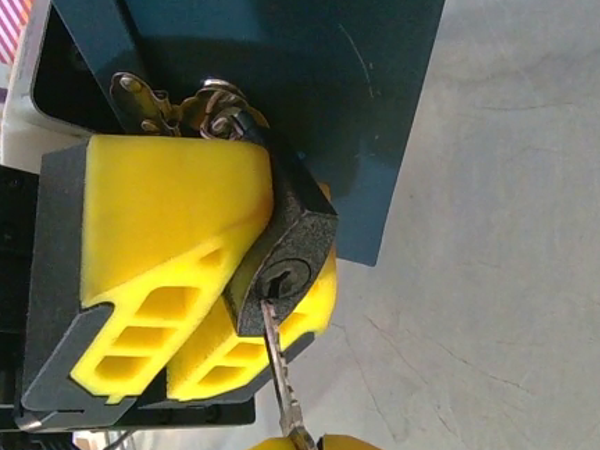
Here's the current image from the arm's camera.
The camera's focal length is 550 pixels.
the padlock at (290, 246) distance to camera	0.096 meters.
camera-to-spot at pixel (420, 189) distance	0.230 meters.
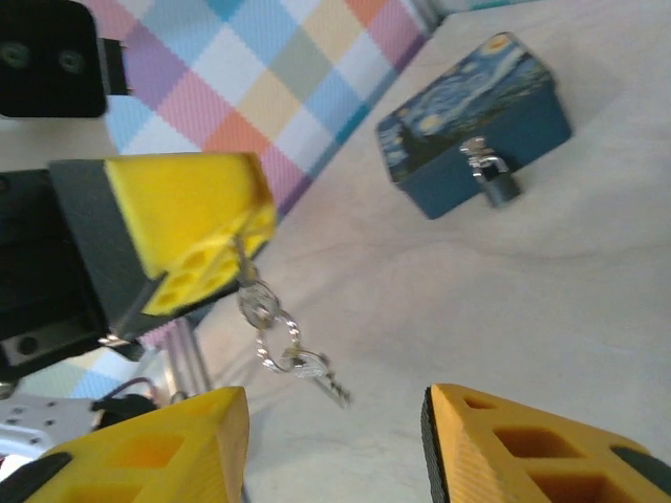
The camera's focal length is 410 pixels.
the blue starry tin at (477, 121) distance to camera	0.393 meters.
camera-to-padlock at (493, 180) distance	0.403 meters.
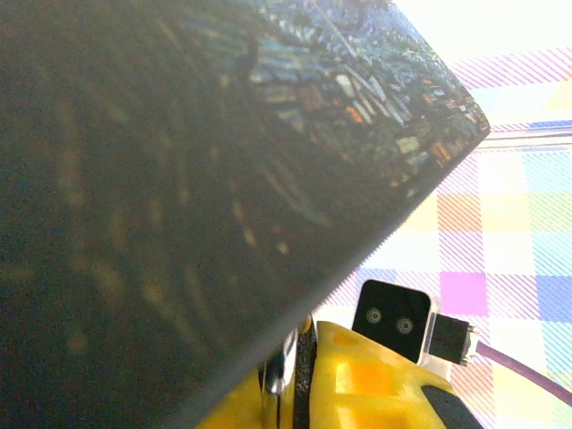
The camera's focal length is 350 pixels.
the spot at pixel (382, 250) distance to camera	0.794 meters.
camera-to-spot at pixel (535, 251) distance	0.706 meters.
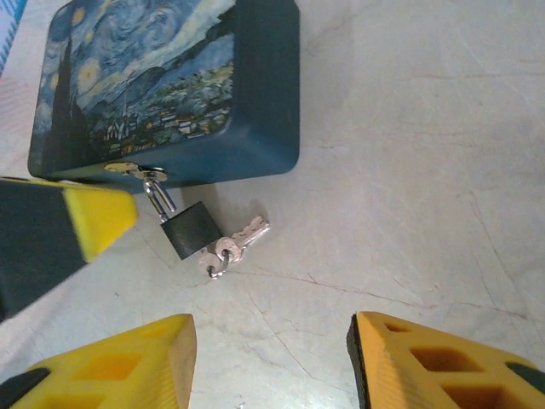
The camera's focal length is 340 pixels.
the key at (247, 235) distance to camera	0.220 meters.
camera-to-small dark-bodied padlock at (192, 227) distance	0.218 meters.
